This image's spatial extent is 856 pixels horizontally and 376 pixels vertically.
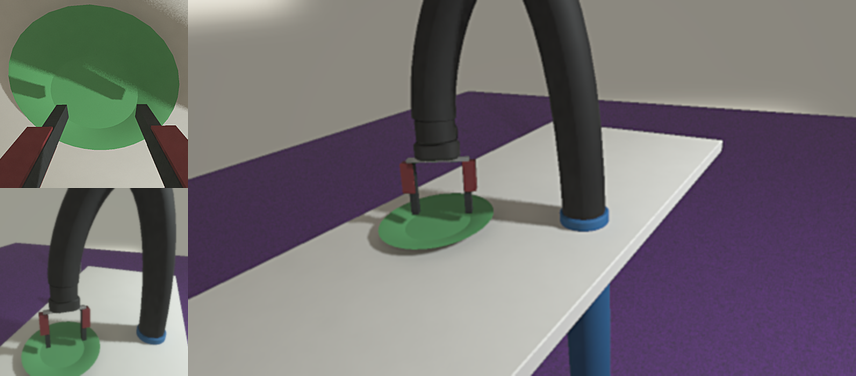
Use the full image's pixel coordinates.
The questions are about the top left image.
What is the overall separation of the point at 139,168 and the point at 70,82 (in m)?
0.268

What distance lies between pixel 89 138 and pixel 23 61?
156mm

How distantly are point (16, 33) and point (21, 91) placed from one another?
0.233ft

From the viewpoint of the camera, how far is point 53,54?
0.441ft

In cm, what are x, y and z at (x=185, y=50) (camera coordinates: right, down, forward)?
(10.2, -4.9, 12.2)

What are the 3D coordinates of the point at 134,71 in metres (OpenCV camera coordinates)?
(0.049, -0.028, 0.136)

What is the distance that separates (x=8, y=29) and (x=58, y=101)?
101 millimetres

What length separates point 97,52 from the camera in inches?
5.12

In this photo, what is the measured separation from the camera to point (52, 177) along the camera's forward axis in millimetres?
349

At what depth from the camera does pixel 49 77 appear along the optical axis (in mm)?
157

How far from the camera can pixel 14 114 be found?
21.3 cm

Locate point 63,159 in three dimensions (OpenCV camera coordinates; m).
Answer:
(-0.072, 0.155, 0.283)

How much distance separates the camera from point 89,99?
17.0 cm

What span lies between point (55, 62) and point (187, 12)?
146 mm

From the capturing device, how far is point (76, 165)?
0.293 m

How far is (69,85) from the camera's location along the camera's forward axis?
161 mm

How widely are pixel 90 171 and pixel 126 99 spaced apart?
0.251 m

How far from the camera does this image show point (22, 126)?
23.0 centimetres
